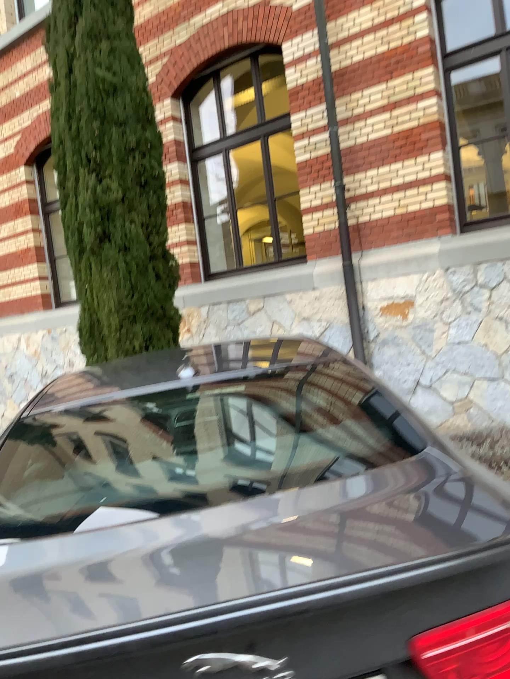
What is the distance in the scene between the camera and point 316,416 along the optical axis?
173cm

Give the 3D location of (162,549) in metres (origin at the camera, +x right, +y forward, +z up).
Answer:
(-0.18, 1.11, -0.42)

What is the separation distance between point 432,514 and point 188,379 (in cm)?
95

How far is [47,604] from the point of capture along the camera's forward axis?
3.21 feet

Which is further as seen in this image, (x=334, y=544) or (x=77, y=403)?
(x=77, y=403)

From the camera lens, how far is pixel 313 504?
1.20m

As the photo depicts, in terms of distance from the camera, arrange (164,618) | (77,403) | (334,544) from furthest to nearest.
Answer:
(77,403) > (334,544) > (164,618)

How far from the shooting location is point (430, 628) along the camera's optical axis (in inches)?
37.0

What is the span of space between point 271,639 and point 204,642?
104mm

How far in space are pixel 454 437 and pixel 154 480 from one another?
3.42m

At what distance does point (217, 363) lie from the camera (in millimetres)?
1893

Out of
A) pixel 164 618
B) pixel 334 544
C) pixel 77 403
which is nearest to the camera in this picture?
pixel 164 618

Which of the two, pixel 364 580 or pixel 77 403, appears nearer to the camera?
pixel 364 580

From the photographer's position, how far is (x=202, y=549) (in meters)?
1.08

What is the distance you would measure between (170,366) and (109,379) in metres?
0.22

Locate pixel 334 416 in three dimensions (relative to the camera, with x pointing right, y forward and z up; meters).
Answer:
(0.25, 1.72, -0.26)

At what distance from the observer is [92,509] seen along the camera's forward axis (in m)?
1.32

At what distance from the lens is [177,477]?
1405mm

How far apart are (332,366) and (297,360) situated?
4.5 inches

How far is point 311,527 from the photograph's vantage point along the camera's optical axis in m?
1.08

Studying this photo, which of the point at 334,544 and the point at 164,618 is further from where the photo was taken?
the point at 334,544

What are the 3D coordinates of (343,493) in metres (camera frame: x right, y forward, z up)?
(0.20, 1.25, -0.36)

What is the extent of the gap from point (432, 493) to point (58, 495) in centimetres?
92
